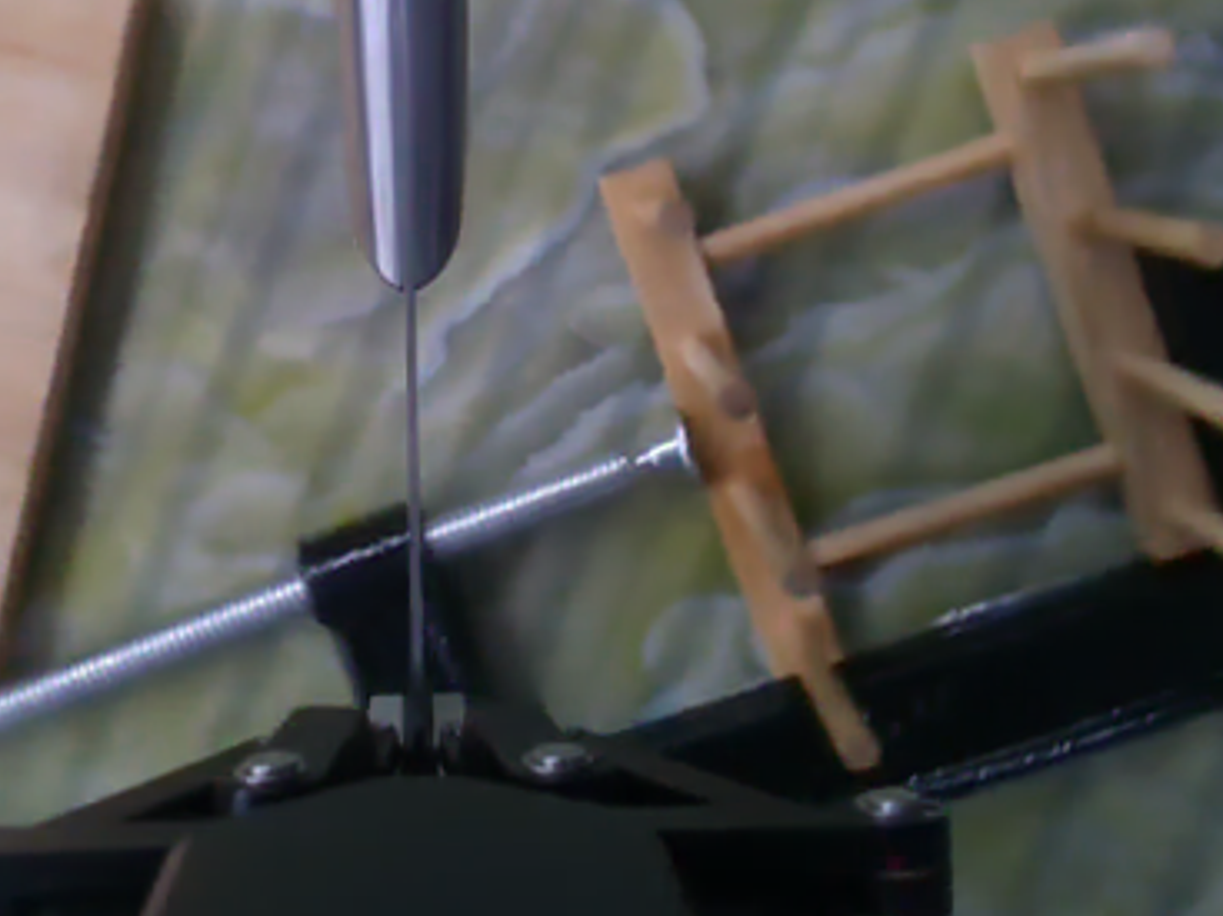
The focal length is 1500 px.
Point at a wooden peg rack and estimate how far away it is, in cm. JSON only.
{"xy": [1148, 394], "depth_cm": 42.2}
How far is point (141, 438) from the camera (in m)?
0.473
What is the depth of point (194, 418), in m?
0.471
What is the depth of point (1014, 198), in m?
0.441
